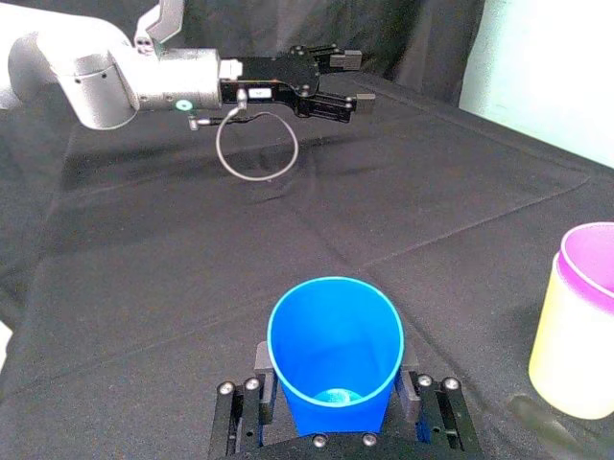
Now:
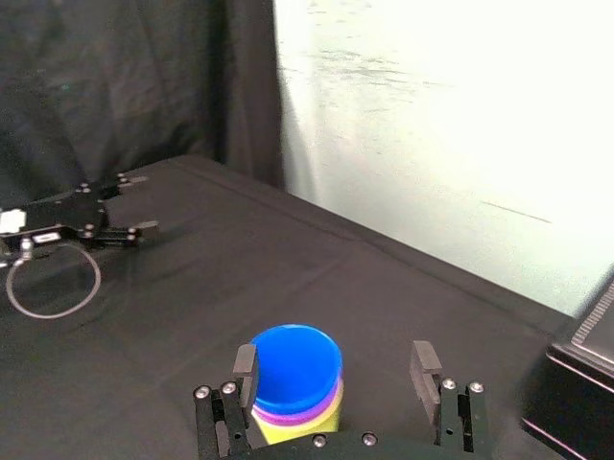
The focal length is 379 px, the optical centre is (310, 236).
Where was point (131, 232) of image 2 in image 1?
[349, 101]
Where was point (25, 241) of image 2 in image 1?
[241, 91]
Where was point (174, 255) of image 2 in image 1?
[357, 154]
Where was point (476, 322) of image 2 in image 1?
out of view
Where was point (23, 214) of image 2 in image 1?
[240, 64]
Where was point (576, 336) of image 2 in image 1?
out of view
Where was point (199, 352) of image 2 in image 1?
[404, 248]
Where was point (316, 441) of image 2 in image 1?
on the gripper
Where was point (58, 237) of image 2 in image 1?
[269, 95]
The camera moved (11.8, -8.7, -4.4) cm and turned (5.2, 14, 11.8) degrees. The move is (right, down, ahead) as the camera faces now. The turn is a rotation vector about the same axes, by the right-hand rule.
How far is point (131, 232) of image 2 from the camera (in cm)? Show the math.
Match in image 1: (349, 101)
Lens distortion: small
With the camera's turn undone = (349, 101) rotated by (-5.2, -14, -11.8) degrees = (232, 142)
Parallax in x = 232 - 131 = 101 px
Pixels from centre = 232 - 310 = -78 px
Depth = (focal length * move right - pixels from centre * move ahead) / parallax = (379 * 11.8 - (-78) * (-4.4)) / 101 = (4472.2 - 343.2) / 101 = 4129 / 101 = 40.9 cm
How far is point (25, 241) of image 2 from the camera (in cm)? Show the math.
Match in image 1: (241, 91)
Lens distortion: small
With the camera's turn undone = (241, 91) rotated by (-5.2, -14, -11.8) degrees = (116, 146)
Parallax in y = 146 - 241 = -95 px
Pixels from centre = 146 - 236 = -90 px
Depth = (focal length * move down - pixels from centre * move ahead) / parallax = (379 * (-8.7) - (-90) * (-4.4)) / (-95) = (-3297.3 - 396) / (-95) = -3693.3 / (-95) = 38.9 cm
